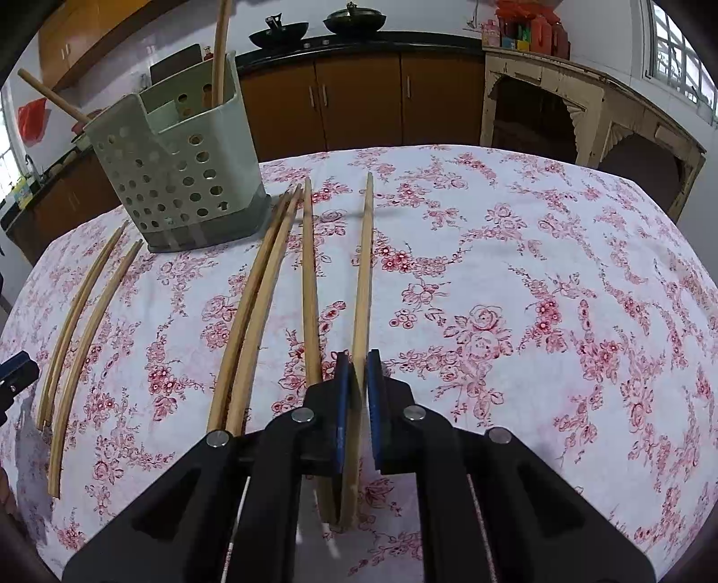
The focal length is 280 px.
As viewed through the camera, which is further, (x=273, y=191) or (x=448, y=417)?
(x=273, y=191)

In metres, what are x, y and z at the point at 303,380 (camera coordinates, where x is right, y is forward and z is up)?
(-0.027, 0.129, -0.043)

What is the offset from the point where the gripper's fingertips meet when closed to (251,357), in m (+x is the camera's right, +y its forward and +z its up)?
(-0.057, 0.005, 0.002)

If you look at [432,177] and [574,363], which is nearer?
[574,363]

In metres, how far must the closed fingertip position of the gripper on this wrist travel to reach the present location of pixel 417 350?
0.03

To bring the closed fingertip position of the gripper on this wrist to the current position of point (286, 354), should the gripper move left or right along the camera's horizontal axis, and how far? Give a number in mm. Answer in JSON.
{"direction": "left", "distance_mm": 38}

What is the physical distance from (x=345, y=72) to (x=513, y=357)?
4.251ft

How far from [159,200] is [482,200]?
0.27m

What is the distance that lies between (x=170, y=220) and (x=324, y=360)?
171 mm

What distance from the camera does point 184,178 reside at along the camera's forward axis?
0.16m

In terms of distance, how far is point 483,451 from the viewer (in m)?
0.06

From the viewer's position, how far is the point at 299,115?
1.09 metres

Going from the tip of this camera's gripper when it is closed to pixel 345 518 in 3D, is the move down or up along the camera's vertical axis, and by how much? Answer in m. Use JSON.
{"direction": "down", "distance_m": 0.055}

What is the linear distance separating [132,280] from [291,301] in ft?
0.55

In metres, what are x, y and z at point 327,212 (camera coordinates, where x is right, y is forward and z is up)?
(-0.026, 0.217, 0.064)

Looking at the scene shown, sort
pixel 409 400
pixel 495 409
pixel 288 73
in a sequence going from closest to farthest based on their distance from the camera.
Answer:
pixel 409 400 → pixel 495 409 → pixel 288 73

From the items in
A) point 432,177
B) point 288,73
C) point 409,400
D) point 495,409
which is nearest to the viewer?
point 409,400

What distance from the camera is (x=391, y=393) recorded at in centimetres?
9.2

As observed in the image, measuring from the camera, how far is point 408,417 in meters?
0.08

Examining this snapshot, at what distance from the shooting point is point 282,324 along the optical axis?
15.0 cm

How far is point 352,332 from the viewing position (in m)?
0.14

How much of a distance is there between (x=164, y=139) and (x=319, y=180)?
15.4 cm

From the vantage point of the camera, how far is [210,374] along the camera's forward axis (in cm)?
13.2

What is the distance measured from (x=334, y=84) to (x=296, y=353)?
1.28 m

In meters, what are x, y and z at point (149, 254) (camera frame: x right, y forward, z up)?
(-0.203, 0.211, 0.036)

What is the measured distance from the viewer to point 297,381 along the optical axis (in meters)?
0.13

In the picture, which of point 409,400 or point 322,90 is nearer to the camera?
point 409,400
